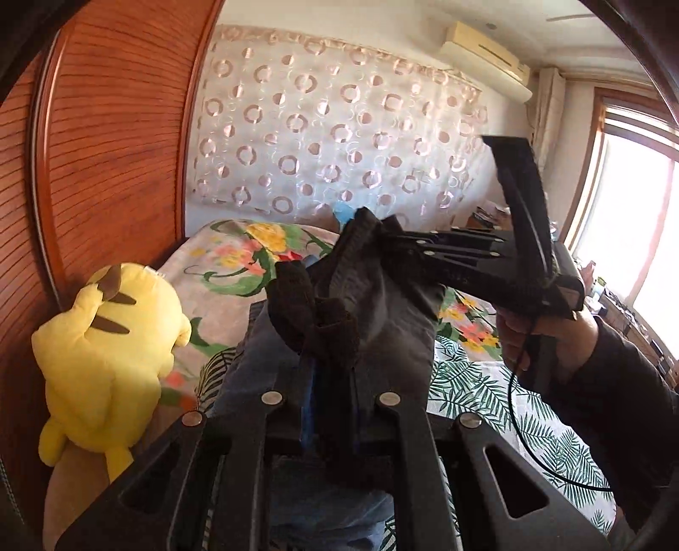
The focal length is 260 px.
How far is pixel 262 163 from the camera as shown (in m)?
1.710

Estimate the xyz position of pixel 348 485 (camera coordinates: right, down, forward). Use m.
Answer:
(0.006, 0.088, 0.092)

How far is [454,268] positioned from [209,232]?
42.60 inches

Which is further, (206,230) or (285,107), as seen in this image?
(285,107)

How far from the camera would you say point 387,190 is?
189.2cm

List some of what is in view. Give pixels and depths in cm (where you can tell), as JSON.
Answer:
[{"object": "circle-patterned curtain", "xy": [331, 140], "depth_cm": 166.6}, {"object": "yellow plush toy", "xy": [106, 352]}, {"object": "air conditioner", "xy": [484, 55]}]

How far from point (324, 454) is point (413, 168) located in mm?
2048

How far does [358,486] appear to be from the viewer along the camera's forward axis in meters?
0.091

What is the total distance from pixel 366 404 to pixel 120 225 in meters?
0.808

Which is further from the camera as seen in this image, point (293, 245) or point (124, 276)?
point (293, 245)

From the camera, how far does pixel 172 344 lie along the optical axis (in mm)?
451

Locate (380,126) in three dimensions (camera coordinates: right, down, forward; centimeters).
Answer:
(33.2, -115.9, 162.5)

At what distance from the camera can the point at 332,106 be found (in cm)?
152.5

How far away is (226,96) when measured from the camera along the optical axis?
54.99 inches

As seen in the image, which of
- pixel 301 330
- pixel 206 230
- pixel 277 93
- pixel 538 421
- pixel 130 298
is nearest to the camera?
pixel 301 330

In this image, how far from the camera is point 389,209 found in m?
1.957

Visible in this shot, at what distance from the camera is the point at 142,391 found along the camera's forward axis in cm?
31.6

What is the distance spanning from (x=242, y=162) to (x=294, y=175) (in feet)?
1.319
